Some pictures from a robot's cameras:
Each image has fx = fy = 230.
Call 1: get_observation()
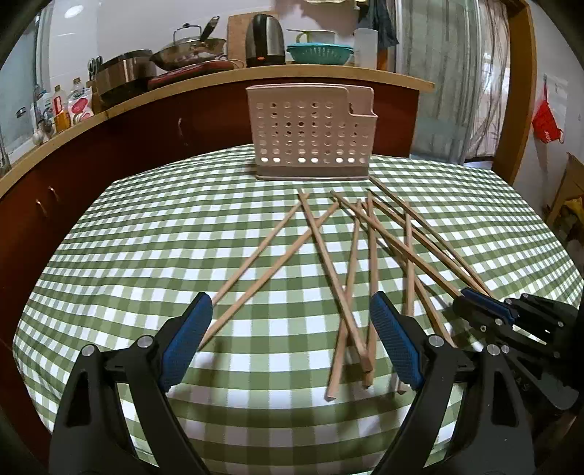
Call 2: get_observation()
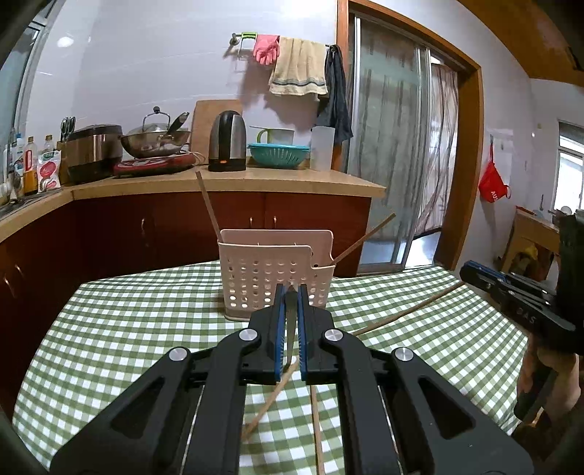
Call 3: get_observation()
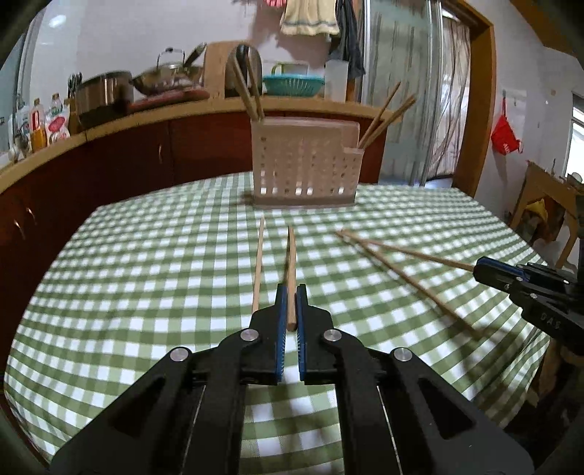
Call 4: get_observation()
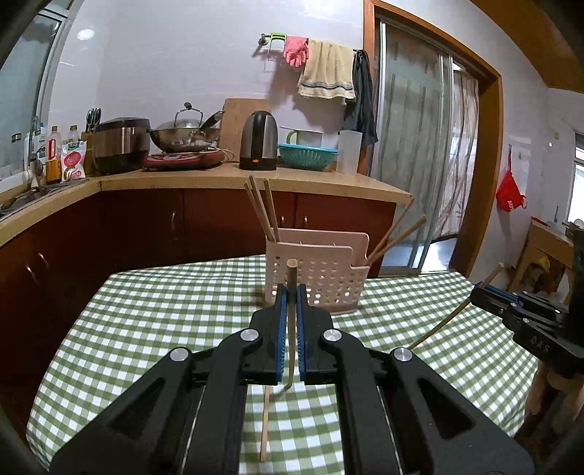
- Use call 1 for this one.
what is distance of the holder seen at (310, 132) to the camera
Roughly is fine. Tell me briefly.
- 11 in or so.
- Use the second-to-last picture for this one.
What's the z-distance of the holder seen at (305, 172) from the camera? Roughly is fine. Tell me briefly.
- Looks like 14 in.
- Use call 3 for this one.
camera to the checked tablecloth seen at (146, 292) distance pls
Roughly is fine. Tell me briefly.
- About 8 in.
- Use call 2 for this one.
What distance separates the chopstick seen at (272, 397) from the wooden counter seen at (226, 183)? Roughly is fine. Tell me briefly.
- Estimated: 22 in.
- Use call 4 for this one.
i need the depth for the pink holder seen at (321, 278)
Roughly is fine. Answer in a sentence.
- Its depth is about 15 in.
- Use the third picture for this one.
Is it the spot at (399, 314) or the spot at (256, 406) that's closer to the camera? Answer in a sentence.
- That's the spot at (256, 406).
